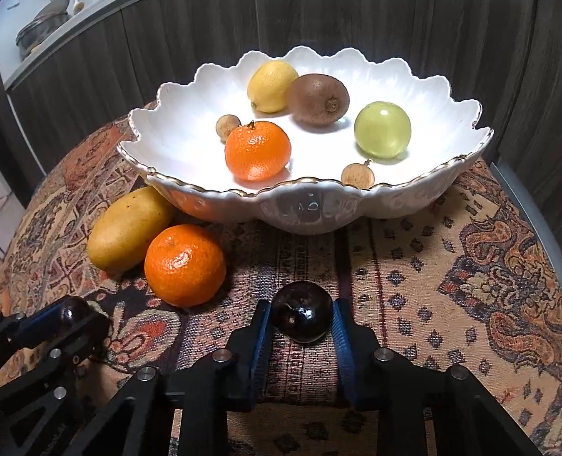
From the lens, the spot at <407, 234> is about 14.9 cm away.
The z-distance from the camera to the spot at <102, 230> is 13.4 cm.
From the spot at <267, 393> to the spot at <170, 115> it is 23.2 cm.
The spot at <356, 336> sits 8.5 cm from the camera.
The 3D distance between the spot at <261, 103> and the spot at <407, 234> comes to 19.1 cm.
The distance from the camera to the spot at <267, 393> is 10.0 cm.
